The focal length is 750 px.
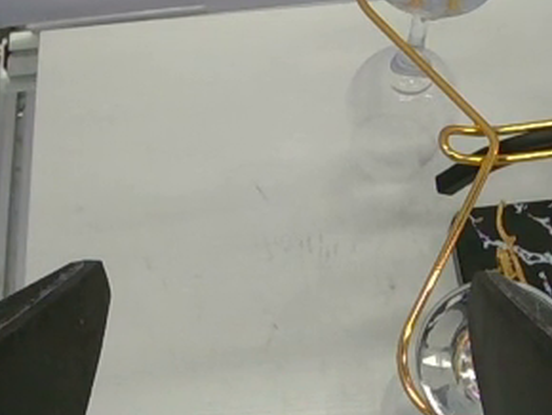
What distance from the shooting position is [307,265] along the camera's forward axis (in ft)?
1.93

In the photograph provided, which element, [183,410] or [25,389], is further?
[183,410]

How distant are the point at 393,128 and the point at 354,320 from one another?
173 mm

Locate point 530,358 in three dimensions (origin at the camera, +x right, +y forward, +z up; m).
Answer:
(0.036, 0.106, -0.022)

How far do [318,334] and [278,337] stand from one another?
0.03 metres

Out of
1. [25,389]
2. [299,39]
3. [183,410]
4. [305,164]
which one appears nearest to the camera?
[25,389]

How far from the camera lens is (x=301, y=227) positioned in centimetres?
60.3

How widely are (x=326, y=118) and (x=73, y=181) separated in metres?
0.22

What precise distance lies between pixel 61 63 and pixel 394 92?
0.34 meters

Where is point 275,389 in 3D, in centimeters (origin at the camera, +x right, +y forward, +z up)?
(0.0, 54.9, -13.3)

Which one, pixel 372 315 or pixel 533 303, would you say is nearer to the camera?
pixel 533 303

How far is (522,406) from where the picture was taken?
0.11m

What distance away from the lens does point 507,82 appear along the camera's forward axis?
0.65m

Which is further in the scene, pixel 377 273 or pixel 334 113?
pixel 334 113

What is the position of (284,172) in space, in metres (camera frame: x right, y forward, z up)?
(0.008, 0.625, 0.029)

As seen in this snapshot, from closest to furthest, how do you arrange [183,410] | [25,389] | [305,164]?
[25,389], [183,410], [305,164]

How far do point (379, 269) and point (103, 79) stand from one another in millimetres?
301

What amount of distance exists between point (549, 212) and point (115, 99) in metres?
0.38

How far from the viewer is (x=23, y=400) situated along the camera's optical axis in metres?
0.11

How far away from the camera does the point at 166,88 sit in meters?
0.67

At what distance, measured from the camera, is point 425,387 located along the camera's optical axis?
297 mm

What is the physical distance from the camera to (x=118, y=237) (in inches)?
23.96

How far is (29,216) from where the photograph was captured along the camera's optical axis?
24.44 inches
